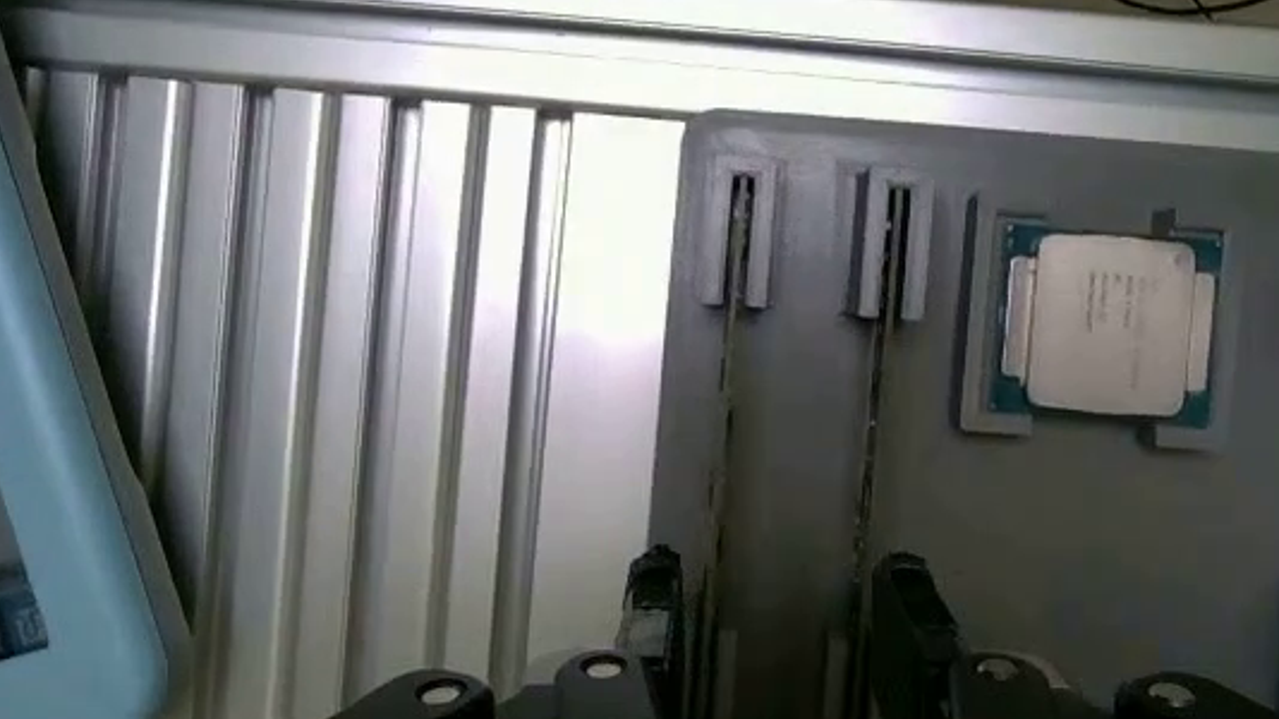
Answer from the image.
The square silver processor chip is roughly five centimetres across.
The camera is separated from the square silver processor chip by twenty-two centimetres.
